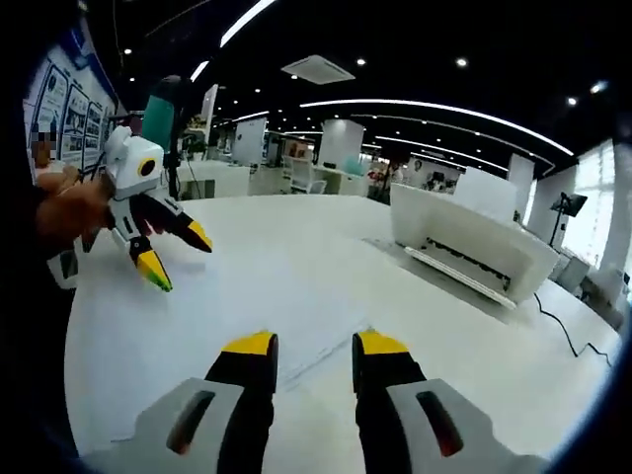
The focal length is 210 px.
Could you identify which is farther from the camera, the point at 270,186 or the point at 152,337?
the point at 270,186

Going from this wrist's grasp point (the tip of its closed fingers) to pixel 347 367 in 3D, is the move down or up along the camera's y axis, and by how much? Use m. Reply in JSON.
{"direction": "down", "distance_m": 0.059}

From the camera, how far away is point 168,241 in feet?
1.022

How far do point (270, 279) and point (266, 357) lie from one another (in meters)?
0.198

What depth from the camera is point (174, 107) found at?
620 mm

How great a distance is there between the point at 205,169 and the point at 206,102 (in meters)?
2.144

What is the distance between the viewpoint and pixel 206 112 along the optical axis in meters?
2.674

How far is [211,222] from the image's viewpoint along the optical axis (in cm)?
42.7

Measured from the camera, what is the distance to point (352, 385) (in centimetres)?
14.2

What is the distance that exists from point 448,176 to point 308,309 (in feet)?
18.583

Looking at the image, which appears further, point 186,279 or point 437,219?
point 437,219

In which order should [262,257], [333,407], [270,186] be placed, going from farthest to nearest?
1. [270,186]
2. [262,257]
3. [333,407]

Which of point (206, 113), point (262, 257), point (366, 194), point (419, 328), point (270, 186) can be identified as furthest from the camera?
point (270, 186)

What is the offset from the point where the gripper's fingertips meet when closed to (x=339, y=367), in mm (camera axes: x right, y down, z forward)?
(10, 59, 32)

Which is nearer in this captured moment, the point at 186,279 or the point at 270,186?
the point at 186,279

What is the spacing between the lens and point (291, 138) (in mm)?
5025

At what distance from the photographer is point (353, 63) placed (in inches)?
93.53

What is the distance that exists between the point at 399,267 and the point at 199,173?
1.962m

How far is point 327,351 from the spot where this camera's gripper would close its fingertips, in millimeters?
70

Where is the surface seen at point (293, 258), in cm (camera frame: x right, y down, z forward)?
(-3.5, 3.0, 34.3)

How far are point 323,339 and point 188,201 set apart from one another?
578mm

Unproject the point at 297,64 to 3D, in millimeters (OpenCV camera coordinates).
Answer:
(-264, -2691, 2331)

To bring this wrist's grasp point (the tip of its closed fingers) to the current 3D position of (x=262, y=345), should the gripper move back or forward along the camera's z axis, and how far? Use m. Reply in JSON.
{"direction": "back", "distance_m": 0.036}

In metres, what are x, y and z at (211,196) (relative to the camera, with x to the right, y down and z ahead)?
(-1.046, -0.450, 1.895)

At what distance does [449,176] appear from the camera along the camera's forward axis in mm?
4361

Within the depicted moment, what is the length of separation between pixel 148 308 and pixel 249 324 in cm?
12.1

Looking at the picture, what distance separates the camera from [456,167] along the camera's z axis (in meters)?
4.422
